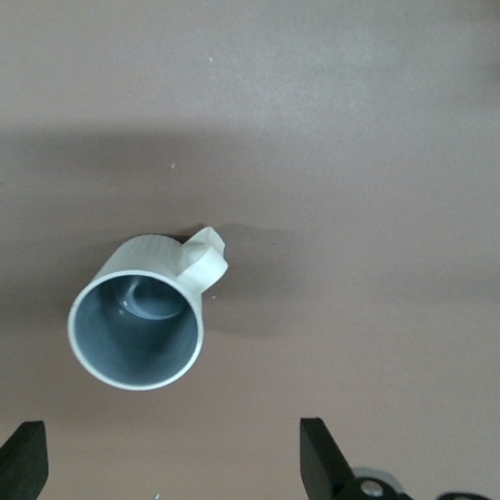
What's the left-right separation from the fingertips to the cup at <135, 325>?
A. right: 43 millimetres
B. left: 43 millimetres
B
How far must you still advance to be level with the cup at <135, 325>?
A. 111 millimetres
B. 190 millimetres
C. 64 millimetres
B
